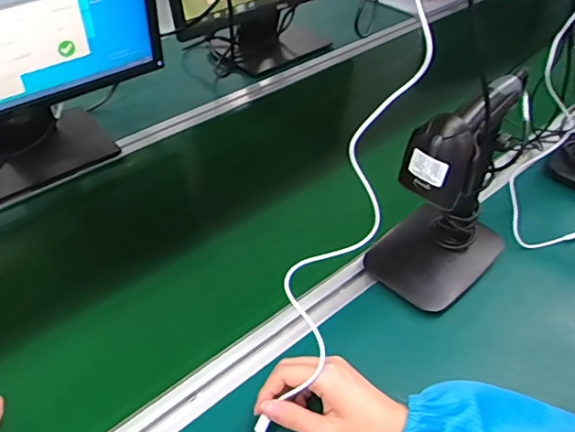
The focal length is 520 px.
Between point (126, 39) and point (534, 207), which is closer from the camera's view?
point (534, 207)

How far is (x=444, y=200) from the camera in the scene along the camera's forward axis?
0.519m

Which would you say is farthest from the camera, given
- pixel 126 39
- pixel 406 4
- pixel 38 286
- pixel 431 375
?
pixel 406 4

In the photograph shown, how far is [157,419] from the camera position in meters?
0.537

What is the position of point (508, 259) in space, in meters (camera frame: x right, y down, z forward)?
(0.280, 0.055, 0.659)

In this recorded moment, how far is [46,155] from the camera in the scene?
0.858 metres

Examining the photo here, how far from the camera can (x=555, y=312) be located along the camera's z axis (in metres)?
0.607

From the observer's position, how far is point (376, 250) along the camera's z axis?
2.198 ft

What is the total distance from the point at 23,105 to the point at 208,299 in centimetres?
42.3

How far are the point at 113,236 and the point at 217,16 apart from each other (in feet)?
1.611

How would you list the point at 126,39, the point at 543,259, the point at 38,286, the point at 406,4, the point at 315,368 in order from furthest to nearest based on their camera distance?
1. the point at 406,4
2. the point at 38,286
3. the point at 126,39
4. the point at 543,259
5. the point at 315,368

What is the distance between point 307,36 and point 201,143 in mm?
424

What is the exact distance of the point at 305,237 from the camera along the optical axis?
835mm

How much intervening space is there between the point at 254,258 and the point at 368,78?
0.496 meters

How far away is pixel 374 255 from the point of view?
0.663 meters

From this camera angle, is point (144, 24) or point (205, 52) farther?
point (205, 52)

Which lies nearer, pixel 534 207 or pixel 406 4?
pixel 534 207

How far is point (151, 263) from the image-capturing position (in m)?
1.112

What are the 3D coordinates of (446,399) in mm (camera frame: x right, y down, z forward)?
(141, 163, 462)

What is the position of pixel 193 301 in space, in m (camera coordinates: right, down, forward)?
(-0.163, 0.148, 0.900)

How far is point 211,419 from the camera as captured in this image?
0.526 meters

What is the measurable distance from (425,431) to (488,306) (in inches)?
8.54

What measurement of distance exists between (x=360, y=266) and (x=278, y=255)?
0.229 metres
